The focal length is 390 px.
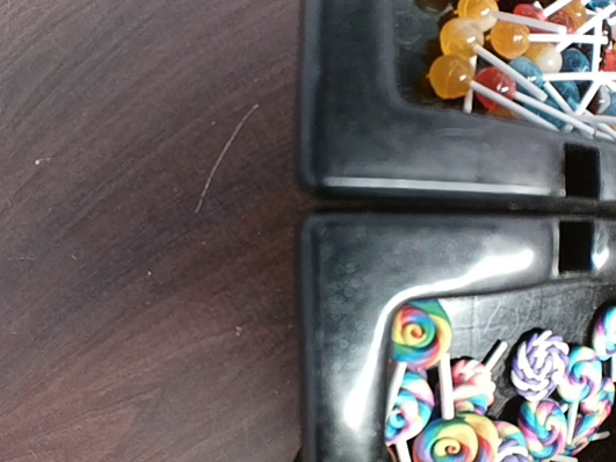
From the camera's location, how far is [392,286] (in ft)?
0.136

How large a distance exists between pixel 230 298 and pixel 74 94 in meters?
0.134

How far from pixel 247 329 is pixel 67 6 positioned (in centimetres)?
20.6

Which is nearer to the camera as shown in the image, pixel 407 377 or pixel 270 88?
pixel 407 377

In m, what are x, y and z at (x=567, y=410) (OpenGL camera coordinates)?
(0.105, -0.072, -0.122)

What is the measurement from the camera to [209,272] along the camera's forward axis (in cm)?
17.2

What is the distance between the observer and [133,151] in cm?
17.2

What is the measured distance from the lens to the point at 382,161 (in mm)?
39

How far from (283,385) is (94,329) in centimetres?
10.1

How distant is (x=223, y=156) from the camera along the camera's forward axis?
17.1 cm

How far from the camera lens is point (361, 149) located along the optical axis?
39mm

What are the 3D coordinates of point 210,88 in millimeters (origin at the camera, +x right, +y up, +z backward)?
(-46, 66, -170)

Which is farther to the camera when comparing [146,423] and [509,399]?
[146,423]

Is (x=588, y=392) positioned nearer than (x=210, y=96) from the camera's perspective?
Yes

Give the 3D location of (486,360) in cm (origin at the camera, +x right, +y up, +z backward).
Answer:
(6.3, -4.6, -12.4)

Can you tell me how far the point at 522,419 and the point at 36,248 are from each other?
0.791 ft

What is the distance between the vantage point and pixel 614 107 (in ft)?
0.372

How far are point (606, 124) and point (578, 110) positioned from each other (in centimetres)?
1.5

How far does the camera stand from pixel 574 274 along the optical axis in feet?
0.144

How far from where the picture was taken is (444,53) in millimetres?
112

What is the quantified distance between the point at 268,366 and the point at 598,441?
16.2 cm
